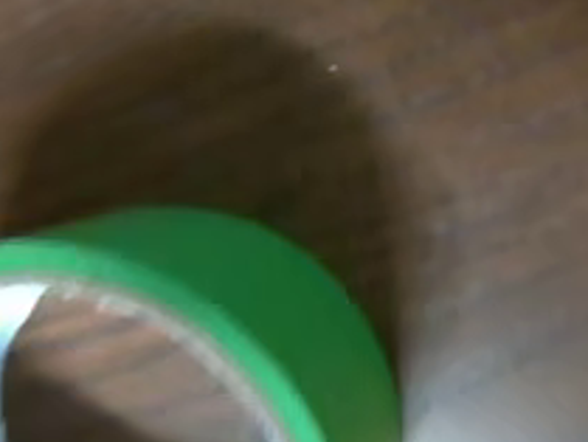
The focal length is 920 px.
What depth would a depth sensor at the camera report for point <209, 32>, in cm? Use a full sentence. Judging by eye, point <209, 32> is 18.4 cm from the camera.
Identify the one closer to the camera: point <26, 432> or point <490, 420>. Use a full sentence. For point <26, 432> versus point <490, 420>, closer to the camera is point <490, 420>.
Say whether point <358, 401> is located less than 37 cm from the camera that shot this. Yes
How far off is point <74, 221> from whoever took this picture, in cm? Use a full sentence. Relative to the camera, point <74, 221> sits at a depth of 19.4 cm.
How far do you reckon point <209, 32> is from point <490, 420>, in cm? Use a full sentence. Point <209, 32> and point <490, 420> sit about 9.3 cm from each other.
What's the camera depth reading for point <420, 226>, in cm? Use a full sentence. The estimated depth of point <420, 226> from the camera is 17.6 cm.
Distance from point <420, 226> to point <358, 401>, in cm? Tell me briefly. Straight-line distance, point <358, 401> to point <420, 226>: 3.8 cm.
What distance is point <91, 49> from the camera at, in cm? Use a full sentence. Along the camera's viewing axis, point <91, 49> is 19.0 cm out.
